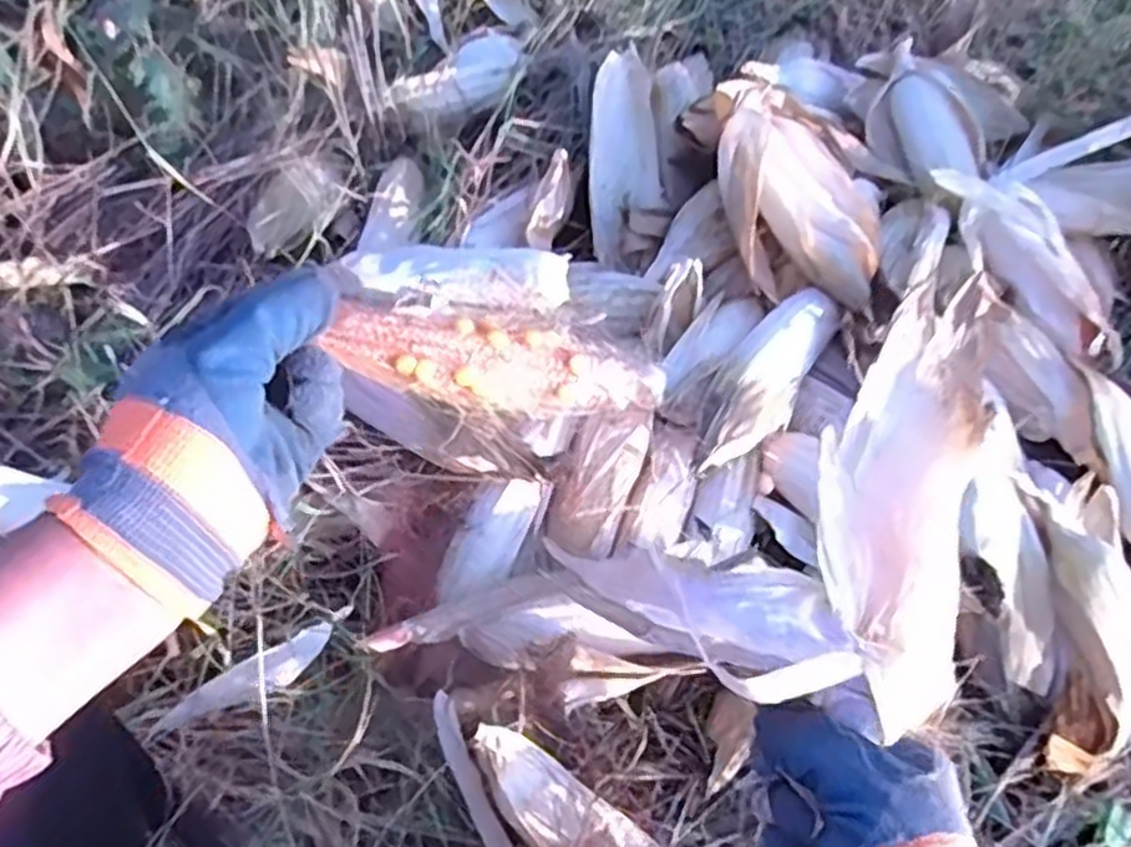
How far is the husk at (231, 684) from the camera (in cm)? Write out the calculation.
Opposite edges: (152, 732), (329, 638)
Actual size ≈ 13.3 cm
Apparent size = sqrt((329 - 152)^2 + (732 - 638)^2) = 200 px
Focal length ≈ 860 px
Distance from the camera = focal length * actual size / apparent size = 860 * 13.3 / 200 = 57.2 cm
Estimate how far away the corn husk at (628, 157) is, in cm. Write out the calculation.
Opposite edges: (609, 52), (629, 269)
Actual size ≈ 22.6 cm
Apparent size = sqrt((629 - 609)^2 + (269 - 52)^2) = 218 px
Distance from the camera = focal length * actual size / apparent size = 860 * 22.6 / 218 = 89.2 cm
